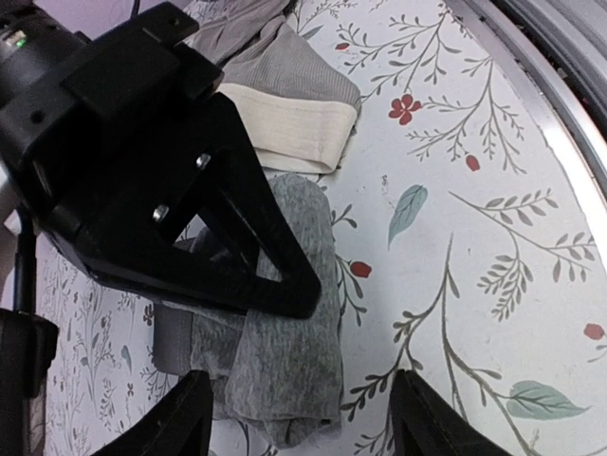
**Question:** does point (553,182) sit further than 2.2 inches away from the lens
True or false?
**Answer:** true

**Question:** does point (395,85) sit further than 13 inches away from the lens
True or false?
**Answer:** false

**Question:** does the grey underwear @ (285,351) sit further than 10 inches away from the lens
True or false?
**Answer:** false

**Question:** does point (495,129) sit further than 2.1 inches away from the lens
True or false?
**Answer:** true

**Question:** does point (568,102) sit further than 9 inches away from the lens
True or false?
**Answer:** false

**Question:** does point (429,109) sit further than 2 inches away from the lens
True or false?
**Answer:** true

